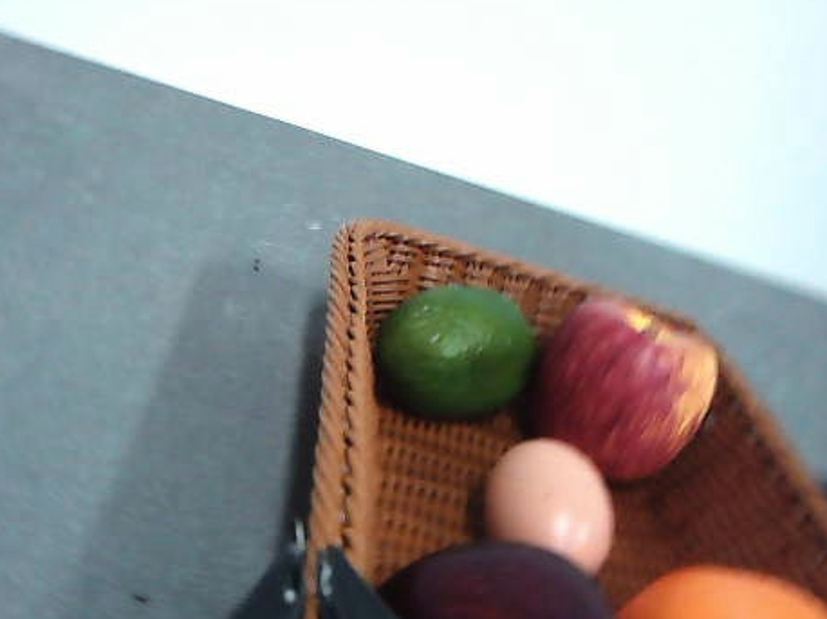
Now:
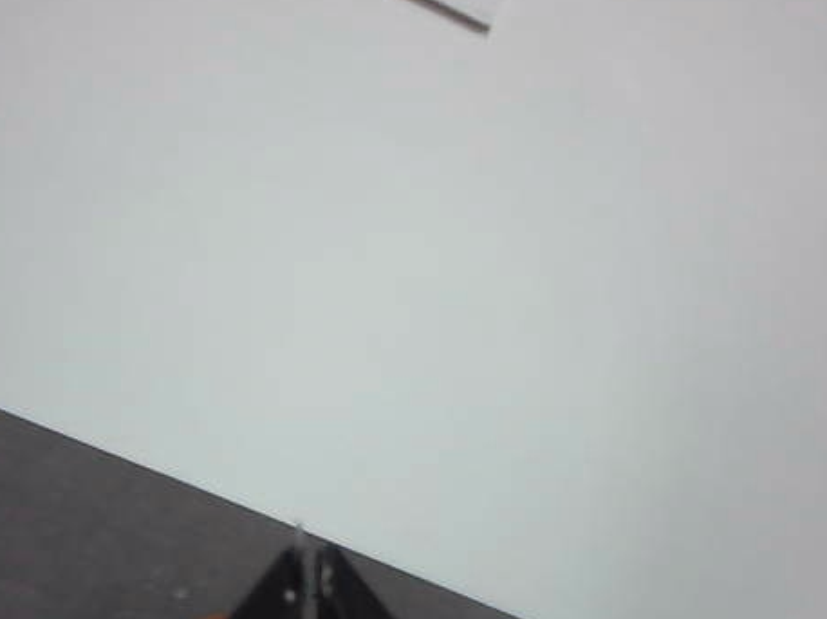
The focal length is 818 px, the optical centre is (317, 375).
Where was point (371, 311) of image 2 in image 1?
out of view
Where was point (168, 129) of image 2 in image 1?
out of view
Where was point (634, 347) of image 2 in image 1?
out of view
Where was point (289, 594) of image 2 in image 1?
on the gripper
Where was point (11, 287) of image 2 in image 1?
out of view
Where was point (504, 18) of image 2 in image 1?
out of view
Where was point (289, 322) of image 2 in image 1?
out of view
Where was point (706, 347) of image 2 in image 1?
out of view
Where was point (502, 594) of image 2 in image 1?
[659, 223]
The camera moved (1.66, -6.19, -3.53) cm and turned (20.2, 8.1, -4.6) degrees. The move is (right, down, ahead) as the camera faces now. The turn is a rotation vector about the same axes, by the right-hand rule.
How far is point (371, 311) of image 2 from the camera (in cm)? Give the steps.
In image 1: out of view, so can't triangulate
Depth ≈ 73.5 cm
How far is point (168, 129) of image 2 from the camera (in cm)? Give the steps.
In image 1: out of view, so can't triangulate
Depth ≈ 69.2 cm
